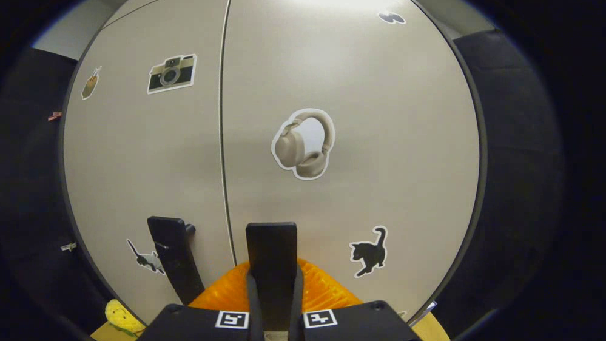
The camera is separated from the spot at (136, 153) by 0.12 metres.
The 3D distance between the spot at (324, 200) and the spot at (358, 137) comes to 0.06 metres.
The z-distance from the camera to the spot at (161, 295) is 0.14 metres.
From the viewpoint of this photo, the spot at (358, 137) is 0.14 metres away.
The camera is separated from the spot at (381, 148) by 0.14 metres.
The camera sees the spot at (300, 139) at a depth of 0.13 metres.
